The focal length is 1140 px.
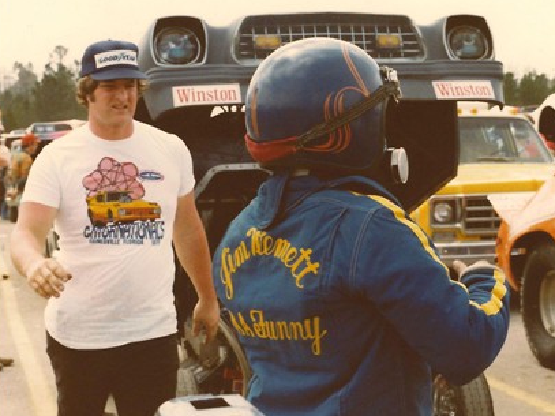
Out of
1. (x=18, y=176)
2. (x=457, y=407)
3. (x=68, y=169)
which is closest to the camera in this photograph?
(x=68, y=169)

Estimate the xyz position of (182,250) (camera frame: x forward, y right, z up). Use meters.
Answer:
(4.27, -0.36, -0.16)

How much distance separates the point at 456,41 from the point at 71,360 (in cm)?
235

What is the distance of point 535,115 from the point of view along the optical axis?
19.8 m

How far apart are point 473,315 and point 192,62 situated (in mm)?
3037

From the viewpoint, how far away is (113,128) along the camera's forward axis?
396cm

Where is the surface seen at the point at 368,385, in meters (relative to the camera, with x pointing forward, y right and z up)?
(2.12, 0.17, -0.33)

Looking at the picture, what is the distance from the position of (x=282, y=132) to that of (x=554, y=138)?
16807 millimetres

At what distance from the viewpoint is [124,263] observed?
391cm

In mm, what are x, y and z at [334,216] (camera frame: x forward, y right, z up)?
(2148, 108, -15)

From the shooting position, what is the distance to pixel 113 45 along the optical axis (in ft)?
13.0

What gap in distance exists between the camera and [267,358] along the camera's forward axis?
230 cm

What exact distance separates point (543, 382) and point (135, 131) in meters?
4.37

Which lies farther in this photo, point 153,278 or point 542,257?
point 542,257

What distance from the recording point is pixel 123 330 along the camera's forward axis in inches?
153

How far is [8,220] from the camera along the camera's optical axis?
2732 centimetres

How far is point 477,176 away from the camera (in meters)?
10.7

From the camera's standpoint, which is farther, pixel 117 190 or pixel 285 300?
pixel 117 190

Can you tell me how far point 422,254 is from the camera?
2.06m

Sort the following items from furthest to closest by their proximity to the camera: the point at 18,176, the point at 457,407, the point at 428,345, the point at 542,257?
the point at 18,176
the point at 542,257
the point at 457,407
the point at 428,345

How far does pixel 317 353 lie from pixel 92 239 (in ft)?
6.17

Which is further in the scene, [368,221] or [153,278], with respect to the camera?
[153,278]

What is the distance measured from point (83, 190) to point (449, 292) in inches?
81.8
